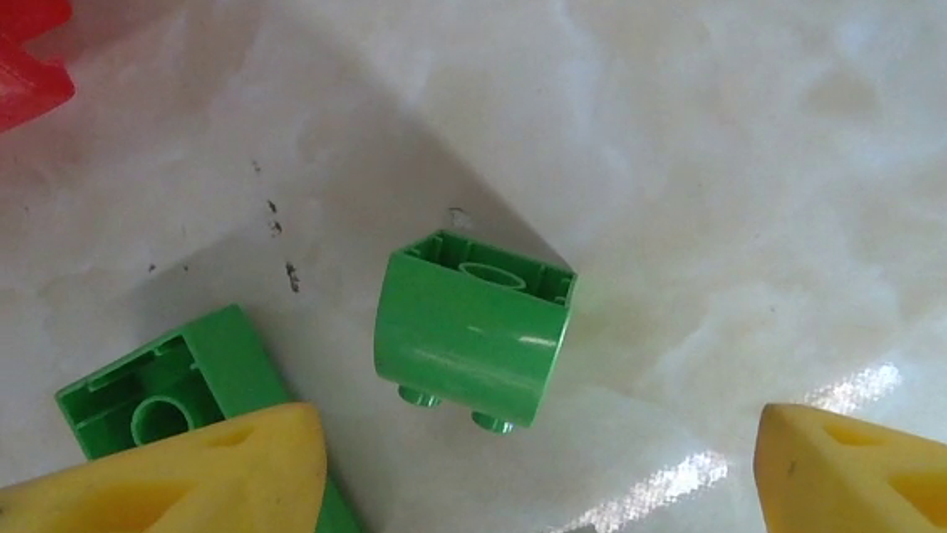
If the image were mirrored left-to-right, which side would the green lego @ (471,314) be on relative to the green block @ (203,374), left or right?

Left

Which half of the frame is the better place to drop a tool that must not touch the green block @ (203,374), left or right?

Right

